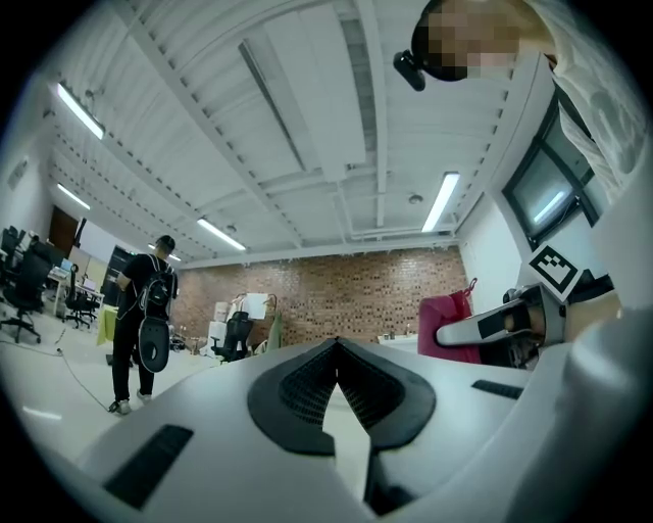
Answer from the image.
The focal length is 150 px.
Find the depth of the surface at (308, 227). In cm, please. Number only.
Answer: 315.5
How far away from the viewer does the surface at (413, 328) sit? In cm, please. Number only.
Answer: 237.5
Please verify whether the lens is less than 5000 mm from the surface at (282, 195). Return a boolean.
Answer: true
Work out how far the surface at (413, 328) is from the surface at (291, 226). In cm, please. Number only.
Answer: 302.9
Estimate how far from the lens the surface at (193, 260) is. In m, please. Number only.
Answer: 4.485
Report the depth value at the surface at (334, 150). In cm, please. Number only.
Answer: 133.7
